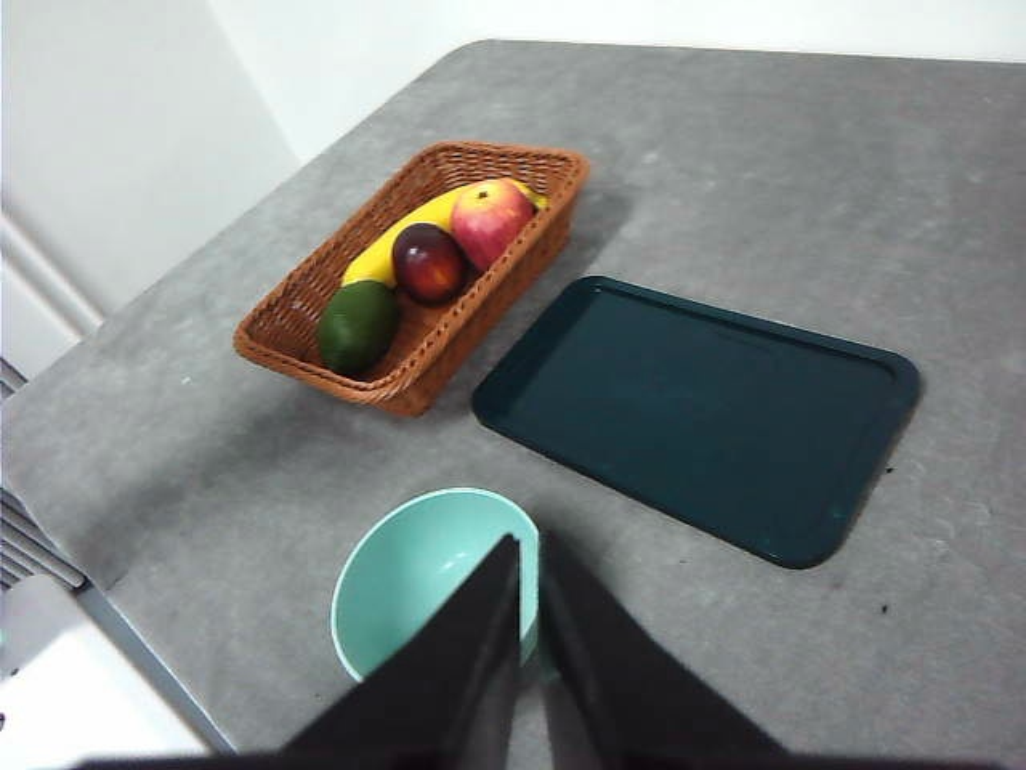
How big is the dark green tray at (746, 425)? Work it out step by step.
Physical size ≈ 26.9 cm
Edge pixels: (536, 323), (873, 476)
Size in pixels = √((873 - 536)² + (476 - 323)²) = 370 px
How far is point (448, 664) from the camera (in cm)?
8.0
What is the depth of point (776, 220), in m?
0.596
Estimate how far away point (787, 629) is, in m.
0.376
